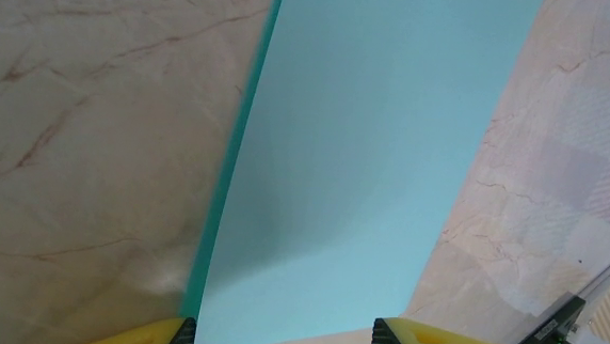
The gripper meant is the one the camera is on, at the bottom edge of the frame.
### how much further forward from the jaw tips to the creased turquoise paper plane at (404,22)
The fingertips would draw level with the creased turquoise paper plane at (404,22) after a forward move of 3.4 cm.

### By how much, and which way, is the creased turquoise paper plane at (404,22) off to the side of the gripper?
To line the gripper up with the creased turquoise paper plane at (404,22), it needs to move 2.8 cm to the right.

